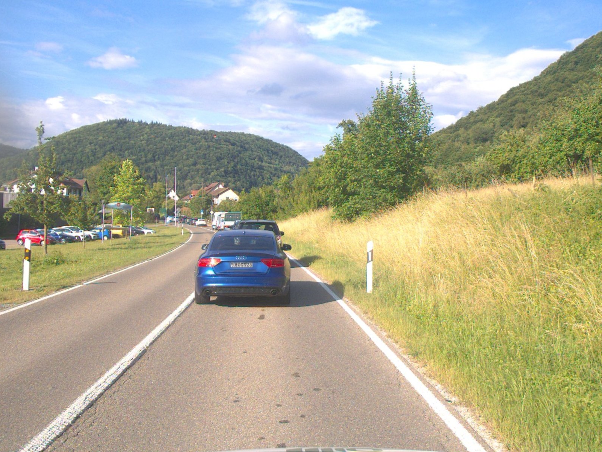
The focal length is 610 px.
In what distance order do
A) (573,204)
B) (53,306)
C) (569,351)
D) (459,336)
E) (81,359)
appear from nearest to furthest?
1. (569,351)
2. (81,359)
3. (459,336)
4. (53,306)
5. (573,204)

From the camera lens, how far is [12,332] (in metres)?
8.47

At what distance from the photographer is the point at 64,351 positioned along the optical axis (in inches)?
288

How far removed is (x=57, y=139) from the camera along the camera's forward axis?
34.8m

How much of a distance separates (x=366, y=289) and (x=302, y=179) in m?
57.1

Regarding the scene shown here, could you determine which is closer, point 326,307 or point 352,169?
point 326,307

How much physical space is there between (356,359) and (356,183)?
3377 centimetres

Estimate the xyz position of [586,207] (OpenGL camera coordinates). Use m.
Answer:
(6.57, 0.41, -13.95)

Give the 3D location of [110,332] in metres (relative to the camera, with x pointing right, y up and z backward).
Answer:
(-2.69, -1.43, -8.60)

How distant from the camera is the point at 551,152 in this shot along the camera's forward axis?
41.9m

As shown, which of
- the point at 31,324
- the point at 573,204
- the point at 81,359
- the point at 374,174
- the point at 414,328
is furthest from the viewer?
the point at 374,174

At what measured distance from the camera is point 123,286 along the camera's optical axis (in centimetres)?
1464

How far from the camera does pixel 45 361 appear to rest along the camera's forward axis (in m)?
6.70

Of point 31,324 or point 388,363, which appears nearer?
point 388,363

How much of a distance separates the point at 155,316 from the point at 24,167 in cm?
2839

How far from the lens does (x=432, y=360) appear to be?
6.83 metres

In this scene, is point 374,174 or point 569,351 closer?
point 569,351

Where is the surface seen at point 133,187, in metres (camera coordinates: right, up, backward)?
(-17.50, 3.86, -63.31)

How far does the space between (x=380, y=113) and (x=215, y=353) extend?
28.7m

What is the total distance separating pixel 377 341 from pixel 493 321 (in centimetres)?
151

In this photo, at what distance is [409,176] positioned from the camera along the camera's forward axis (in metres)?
34.7

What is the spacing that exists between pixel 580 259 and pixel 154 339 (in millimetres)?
7692

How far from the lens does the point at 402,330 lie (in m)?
8.37
